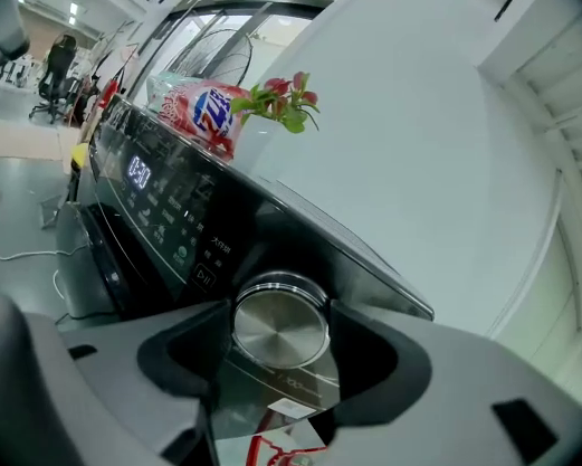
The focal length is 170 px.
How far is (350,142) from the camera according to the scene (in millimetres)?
766

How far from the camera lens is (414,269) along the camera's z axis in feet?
2.44

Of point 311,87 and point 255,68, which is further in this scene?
point 255,68

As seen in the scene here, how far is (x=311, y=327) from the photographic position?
103mm

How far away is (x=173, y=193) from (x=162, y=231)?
3.3 centimetres

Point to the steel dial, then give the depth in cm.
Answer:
(280, 321), 10.1 cm

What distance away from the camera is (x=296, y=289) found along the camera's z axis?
0.11 m

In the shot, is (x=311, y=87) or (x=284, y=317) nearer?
(x=284, y=317)

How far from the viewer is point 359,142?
75.9cm

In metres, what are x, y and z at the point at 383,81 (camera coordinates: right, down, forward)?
(0.546, -0.848, 0.684)

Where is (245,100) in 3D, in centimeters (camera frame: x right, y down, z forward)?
(-6.2, -18.6, 19.0)

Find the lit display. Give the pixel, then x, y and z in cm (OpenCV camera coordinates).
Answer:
(141, 174), at (-14.1, -5.3, 11.9)

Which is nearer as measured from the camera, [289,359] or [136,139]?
[289,359]

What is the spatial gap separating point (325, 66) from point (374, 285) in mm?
1218

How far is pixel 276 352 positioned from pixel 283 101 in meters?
0.26

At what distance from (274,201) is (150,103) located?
0.32 m

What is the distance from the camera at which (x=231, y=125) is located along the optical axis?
0.910 ft

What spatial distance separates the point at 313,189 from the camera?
2.645ft

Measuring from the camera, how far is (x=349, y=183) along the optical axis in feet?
2.57
